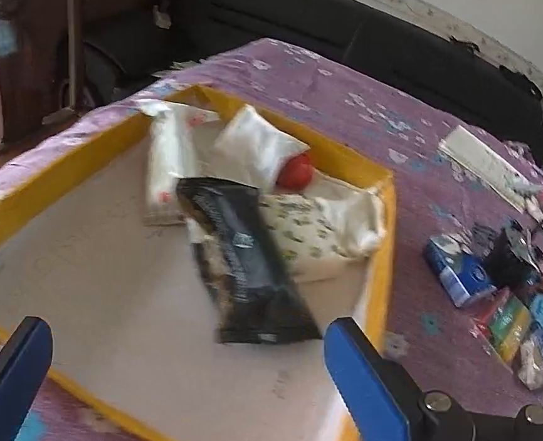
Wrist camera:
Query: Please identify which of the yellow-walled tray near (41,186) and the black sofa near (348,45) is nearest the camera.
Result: the yellow-walled tray
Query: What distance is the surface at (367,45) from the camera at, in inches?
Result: around 58.2 in
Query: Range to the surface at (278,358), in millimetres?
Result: around 222 mm
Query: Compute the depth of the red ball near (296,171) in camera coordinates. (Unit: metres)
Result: around 0.349 m
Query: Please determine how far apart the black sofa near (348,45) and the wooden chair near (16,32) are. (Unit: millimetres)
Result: around 1291 mm
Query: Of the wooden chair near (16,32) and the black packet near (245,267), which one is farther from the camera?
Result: the wooden chair
